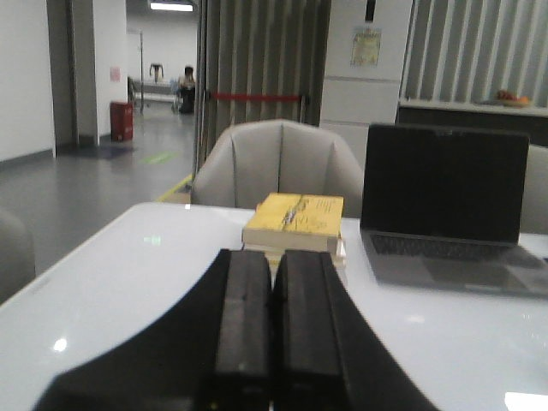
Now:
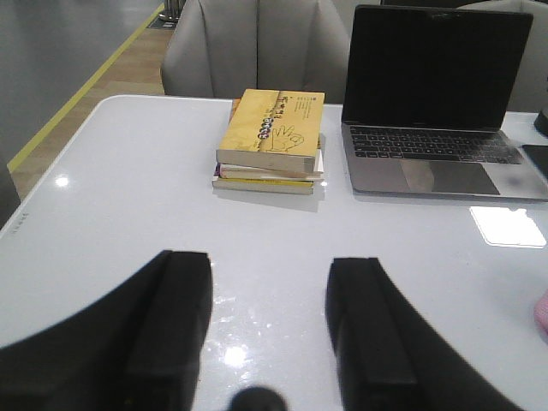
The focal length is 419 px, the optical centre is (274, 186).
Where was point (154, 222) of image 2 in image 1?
[174, 291]
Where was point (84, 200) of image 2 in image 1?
[107, 271]
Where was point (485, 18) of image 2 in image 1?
[486, 139]
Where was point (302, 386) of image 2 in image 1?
out of view
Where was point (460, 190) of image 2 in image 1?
[487, 284]
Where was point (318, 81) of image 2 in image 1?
hidden
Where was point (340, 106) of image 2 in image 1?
[358, 220]
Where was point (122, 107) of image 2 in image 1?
[152, 210]
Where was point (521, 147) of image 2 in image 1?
[543, 258]
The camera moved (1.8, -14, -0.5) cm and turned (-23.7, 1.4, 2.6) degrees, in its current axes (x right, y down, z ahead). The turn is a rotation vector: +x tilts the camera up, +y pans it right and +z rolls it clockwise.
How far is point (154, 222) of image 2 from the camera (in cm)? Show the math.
Same point in image 1: (174, 291)
Lens distortion: small
Without the rotation = (174, 291) rotated by (23.7, -1.4, -2.6) degrees = (166, 120)
Shift in y = 120 − 222 = -102 px
Pixels from centre = 120 − 186 = -66 px
Depth = (focal length × move down − pixels from centre × move ahead) ÷ shift = (419 × (-14) − (-66) × (-0.5)) ÷ (-102) = (-5866 − 33) ÷ (-102) = -5899 ÷ (-102) = 57.8 cm
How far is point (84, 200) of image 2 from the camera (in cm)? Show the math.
Same point in image 1: (107, 271)
Lens distortion: small
Without the rotation = (107, 271) rotated by (23.7, -1.4, -2.6) degrees = (95, 103)
Shift in y = 103 − 200 = -97 px
Pixels from centre = 103 − 186 = -83 px
Depth = (focal length × move down − pixels from centre × move ahead) ÷ shift = (419 × (-14) − (-83) × (-0.5)) ÷ (-97) = (-5866 − 41.5) ÷ (-97) = -5907.5 ÷ (-97) = 60.9 cm
